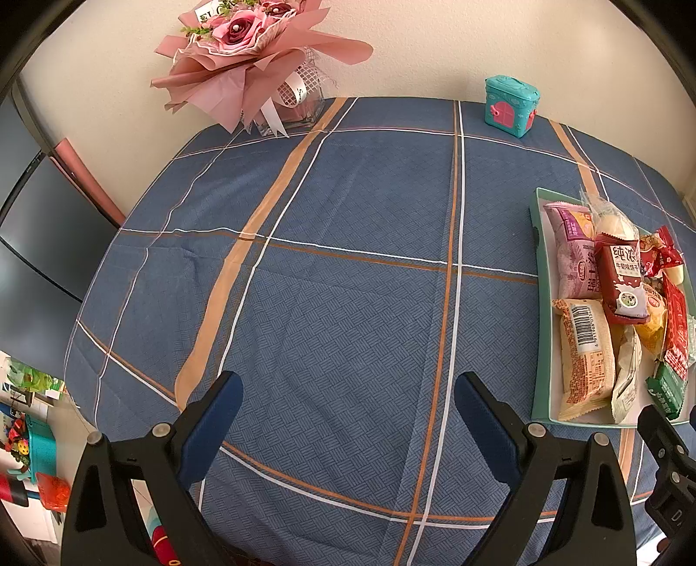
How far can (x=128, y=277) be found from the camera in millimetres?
323

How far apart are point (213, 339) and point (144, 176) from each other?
0.992 metres

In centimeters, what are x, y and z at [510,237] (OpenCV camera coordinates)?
(16.5, -6.2, 22.8)

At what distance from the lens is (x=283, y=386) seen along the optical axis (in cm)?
20.8

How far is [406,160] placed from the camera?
11.84 inches

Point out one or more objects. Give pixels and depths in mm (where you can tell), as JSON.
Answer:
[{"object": "pink rose bouquet", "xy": [244, 57]}, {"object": "teal toy box", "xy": [511, 105], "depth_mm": 259}, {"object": "tray", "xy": [544, 305], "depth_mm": 176}]

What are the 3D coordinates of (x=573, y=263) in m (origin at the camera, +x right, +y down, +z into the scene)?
(0.200, -0.032, 0.170)

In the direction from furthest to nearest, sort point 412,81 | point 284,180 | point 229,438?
point 412,81
point 284,180
point 229,438

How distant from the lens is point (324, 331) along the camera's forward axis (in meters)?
0.224

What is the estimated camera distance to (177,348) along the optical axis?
24.4cm

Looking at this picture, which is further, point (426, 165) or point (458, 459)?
point (426, 165)

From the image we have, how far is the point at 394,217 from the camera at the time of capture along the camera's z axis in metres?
0.265

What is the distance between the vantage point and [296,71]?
0.271 meters

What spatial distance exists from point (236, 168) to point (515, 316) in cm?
44.0

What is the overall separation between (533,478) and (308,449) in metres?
0.171

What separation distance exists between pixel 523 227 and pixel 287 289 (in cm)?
25.2

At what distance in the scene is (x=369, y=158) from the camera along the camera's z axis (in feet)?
1.032

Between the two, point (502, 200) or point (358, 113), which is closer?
point (502, 200)
